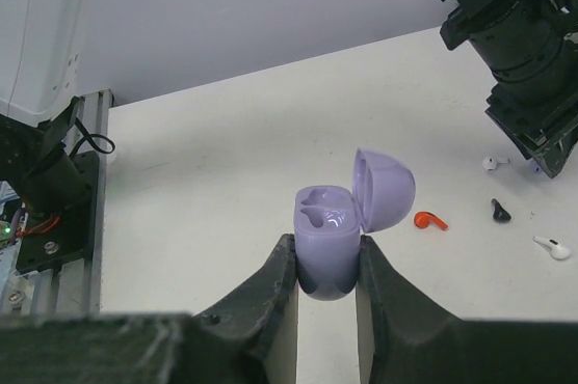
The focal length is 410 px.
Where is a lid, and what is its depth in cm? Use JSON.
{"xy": [385, 184], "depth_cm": 12.0}
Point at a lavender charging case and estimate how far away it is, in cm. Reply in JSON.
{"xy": [331, 215], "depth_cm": 12.5}
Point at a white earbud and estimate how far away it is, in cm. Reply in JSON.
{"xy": [559, 251], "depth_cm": 35.1}
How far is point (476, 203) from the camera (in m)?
0.415
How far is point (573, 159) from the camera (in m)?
0.454
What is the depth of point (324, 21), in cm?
77.7
